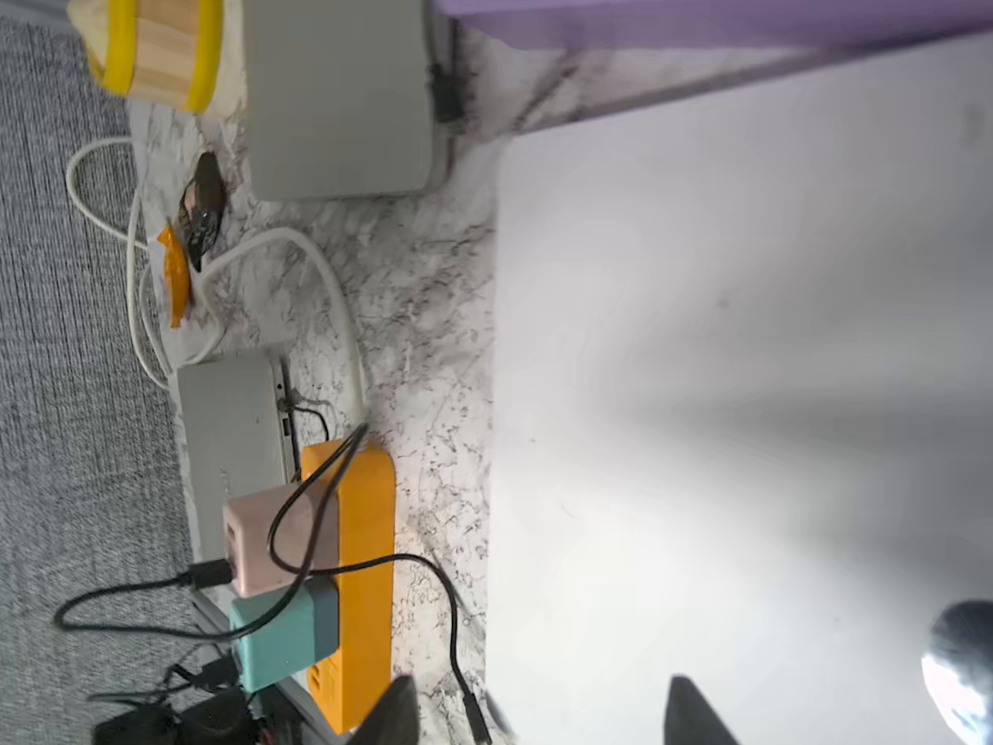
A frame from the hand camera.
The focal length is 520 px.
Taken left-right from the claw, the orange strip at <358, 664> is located 11 cm left.
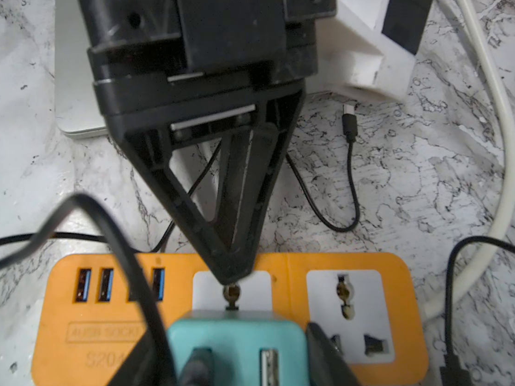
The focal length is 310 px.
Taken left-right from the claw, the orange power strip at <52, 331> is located 7 cm left.
